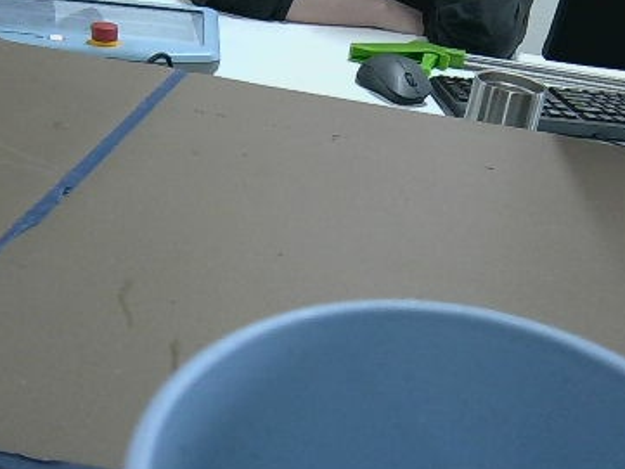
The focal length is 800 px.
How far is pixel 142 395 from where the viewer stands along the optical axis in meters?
0.275

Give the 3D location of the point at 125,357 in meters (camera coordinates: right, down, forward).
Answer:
(-0.068, 0.045, 0.292)

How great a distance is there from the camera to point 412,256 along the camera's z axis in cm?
39.2

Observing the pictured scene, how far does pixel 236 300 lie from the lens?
33.6 centimetres

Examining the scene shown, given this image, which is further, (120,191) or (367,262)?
(120,191)

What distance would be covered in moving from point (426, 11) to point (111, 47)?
568 mm

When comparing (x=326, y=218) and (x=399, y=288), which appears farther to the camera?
(x=326, y=218)

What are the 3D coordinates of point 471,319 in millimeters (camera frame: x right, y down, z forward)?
(37, 20, 185)

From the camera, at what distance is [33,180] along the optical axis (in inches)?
16.09

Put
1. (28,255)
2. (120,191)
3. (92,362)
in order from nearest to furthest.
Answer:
1. (92,362)
2. (28,255)
3. (120,191)

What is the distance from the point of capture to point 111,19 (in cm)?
96.6

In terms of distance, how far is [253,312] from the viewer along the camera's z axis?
0.330 m

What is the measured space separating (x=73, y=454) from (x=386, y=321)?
11.9 cm

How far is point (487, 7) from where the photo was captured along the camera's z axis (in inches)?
43.87

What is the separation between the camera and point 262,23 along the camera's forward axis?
116.1 cm

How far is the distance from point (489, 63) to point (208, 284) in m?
0.863

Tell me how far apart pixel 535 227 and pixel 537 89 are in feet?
0.737

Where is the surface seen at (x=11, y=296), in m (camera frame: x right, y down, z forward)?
(-0.119, 0.025, 0.317)

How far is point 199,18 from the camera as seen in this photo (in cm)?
102.9

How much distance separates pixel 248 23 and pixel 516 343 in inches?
40.64

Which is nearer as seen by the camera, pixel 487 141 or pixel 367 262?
pixel 367 262

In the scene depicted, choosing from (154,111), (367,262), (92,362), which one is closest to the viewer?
(92,362)

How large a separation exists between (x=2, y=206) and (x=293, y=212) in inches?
5.56
